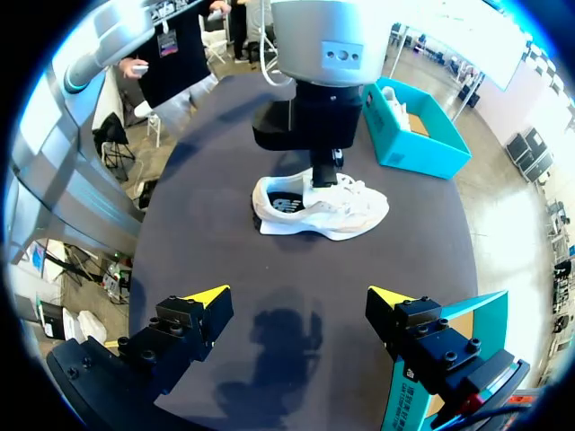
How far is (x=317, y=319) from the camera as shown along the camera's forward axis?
0.33 meters

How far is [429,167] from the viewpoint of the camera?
468 mm

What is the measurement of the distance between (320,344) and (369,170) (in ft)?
1.46

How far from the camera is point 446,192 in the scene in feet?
1.59

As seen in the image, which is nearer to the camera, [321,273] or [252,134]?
[321,273]

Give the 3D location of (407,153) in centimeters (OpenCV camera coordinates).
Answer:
(29.1, -18.4, 43.1)

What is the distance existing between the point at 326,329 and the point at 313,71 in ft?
1.29

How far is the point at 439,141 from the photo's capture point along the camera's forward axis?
1.723 feet

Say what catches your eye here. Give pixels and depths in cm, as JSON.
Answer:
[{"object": "shoe", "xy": [323, 205], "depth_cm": 31.7}]

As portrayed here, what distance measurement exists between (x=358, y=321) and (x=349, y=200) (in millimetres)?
246

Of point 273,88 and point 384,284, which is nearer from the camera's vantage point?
point 384,284

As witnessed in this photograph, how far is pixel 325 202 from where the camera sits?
31.5 cm

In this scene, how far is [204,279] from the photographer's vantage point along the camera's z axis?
1.137 ft

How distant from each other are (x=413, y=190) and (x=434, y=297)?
301 mm

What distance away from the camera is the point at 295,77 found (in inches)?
4.78

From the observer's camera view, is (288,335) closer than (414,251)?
Yes

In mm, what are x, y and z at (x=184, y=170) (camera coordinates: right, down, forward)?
(-328, -144, 452)

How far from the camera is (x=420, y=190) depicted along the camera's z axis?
47.3 centimetres
